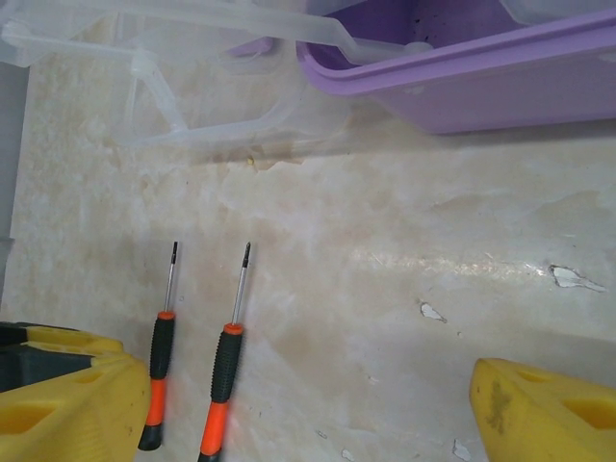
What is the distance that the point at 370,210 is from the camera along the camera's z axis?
0.596 ft

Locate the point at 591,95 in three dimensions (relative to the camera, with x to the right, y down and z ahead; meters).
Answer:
(0.078, -0.038, 0.103)

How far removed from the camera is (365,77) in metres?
0.11

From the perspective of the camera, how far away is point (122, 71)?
0.36m

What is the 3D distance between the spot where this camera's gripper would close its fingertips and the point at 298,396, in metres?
0.12

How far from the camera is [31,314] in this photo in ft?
1.49

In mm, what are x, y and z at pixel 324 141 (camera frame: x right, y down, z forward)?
(9, -50, 202)

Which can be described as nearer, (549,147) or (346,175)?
(549,147)

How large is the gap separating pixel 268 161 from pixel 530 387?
7.23 inches

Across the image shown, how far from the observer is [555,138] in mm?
137

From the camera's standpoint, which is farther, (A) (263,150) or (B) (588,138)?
(A) (263,150)

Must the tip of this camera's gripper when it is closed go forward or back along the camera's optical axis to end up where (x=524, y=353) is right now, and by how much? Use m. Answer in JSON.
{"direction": "forward", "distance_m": 0.044}

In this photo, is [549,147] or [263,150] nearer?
[549,147]

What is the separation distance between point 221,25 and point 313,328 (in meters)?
0.14

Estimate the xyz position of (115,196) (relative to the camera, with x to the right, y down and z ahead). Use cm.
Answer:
(-17.6, -3.5, 34.4)

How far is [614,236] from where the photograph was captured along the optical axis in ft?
0.41

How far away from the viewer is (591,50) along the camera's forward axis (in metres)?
0.07

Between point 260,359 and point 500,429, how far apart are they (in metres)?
0.15

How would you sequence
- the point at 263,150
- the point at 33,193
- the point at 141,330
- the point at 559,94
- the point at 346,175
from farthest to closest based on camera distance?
the point at 33,193 > the point at 141,330 > the point at 263,150 > the point at 346,175 > the point at 559,94

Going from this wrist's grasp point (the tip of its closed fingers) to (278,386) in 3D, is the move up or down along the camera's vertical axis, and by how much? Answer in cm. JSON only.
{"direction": "down", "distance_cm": 4.8}

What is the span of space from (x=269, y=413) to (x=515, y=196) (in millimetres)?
165

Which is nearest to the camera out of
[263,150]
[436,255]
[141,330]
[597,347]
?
[597,347]

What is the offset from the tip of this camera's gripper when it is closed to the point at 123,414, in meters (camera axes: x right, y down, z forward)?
(-0.041, 0.004, -0.011)

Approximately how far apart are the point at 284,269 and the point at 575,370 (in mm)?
137

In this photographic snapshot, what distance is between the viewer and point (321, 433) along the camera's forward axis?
187 millimetres

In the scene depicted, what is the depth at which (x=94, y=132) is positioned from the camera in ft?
1.27
